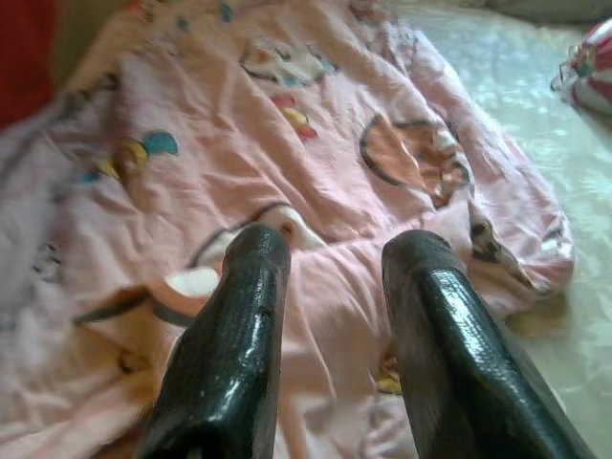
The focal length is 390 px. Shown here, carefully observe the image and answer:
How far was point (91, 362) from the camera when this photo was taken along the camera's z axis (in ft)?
0.952

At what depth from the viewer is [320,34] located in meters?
0.825

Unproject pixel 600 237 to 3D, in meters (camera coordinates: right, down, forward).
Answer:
(0.421, 0.012, 0.548)

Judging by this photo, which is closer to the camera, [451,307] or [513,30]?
[451,307]

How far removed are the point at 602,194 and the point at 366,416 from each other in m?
0.564

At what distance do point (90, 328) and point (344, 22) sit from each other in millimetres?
812

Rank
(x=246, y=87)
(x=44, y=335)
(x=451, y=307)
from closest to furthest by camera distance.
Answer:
(x=451, y=307) → (x=44, y=335) → (x=246, y=87)

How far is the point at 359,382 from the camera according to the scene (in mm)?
330

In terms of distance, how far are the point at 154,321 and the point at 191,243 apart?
0.543 ft

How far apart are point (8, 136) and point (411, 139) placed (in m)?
0.557

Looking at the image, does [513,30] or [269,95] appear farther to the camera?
[513,30]

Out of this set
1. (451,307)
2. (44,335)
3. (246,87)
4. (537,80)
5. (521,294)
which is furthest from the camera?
(537,80)

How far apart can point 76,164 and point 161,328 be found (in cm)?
32.3

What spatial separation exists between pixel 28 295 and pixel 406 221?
0.418m

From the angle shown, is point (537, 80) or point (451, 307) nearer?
point (451, 307)

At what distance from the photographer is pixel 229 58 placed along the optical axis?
690mm

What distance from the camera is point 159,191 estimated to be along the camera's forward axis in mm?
466

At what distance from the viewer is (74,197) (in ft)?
1.461

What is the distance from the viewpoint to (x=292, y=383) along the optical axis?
11.88 inches

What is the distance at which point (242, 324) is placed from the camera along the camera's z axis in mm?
63

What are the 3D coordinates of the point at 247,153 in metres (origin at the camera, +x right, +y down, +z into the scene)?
(-0.083, -0.105, 0.537)

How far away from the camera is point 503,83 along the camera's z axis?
0.848 meters

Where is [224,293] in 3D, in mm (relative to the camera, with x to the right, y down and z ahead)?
(-15, 12, 72)
